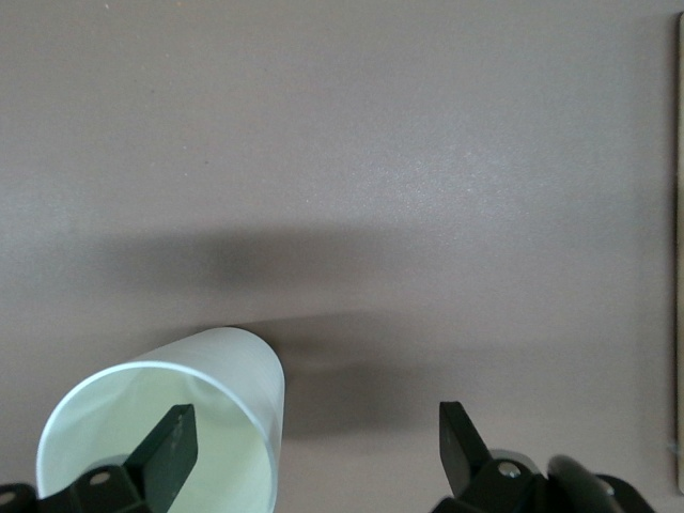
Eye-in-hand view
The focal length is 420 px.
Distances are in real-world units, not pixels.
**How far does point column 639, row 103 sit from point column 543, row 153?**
roughly 5.0 centimeters

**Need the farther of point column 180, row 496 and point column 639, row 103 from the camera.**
point column 639, row 103

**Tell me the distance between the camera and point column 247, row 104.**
roughly 19.7 centimeters

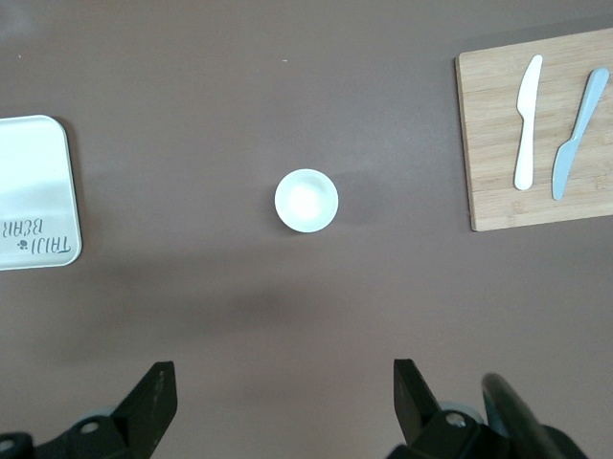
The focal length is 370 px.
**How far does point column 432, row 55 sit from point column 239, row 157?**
roughly 29.7 centimeters

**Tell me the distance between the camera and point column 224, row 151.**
roughly 52.7 centimeters

